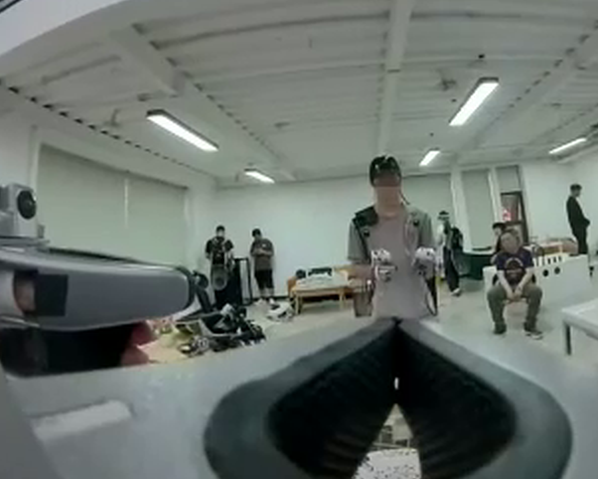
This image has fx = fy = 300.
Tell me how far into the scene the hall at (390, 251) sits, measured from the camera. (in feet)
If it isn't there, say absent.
Looks like 5.3 ft.
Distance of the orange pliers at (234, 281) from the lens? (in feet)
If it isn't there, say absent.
absent
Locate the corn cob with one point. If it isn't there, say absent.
absent
